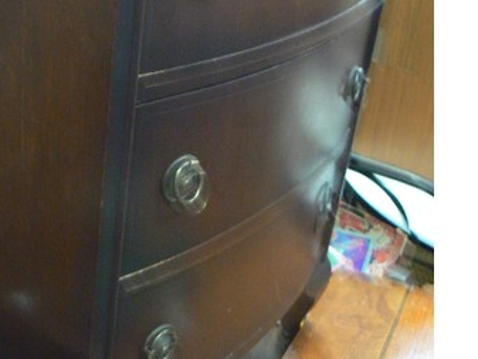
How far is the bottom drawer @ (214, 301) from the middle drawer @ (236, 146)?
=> approx 0.21 metres
